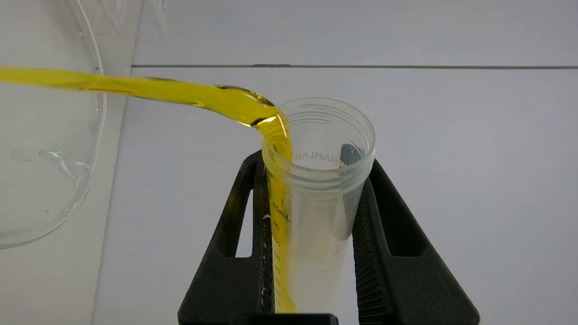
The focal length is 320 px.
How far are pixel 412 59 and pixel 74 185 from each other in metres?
0.391

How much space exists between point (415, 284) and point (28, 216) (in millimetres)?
246

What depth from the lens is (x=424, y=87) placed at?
391mm

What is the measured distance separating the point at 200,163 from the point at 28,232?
16.7 centimetres

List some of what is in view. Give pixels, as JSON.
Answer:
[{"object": "clear test tube", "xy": [316, 208]}]

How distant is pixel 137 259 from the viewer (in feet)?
1.022

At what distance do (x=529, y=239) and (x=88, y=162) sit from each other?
446mm

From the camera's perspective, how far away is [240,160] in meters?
0.352

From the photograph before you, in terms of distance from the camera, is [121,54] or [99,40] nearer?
[99,40]

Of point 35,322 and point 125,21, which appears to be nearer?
point 35,322

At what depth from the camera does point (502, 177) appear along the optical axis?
0.356 meters

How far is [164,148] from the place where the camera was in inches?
13.95

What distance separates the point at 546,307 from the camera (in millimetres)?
315

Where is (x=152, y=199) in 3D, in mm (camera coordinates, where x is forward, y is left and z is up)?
(334, 145, -39)

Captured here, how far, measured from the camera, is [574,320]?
0.313 metres

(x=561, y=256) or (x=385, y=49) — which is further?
(x=385, y=49)

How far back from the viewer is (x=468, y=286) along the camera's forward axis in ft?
1.047

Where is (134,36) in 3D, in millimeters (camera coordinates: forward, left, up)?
(396, 192, 156)
